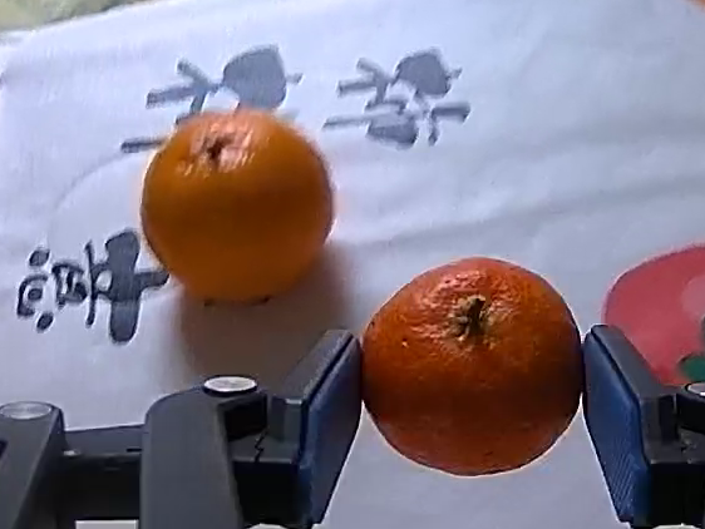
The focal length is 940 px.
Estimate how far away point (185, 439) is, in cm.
9.4
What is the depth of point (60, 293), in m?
0.296
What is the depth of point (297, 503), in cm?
10.6
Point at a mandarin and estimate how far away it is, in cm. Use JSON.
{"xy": [473, 365], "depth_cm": 14.2}
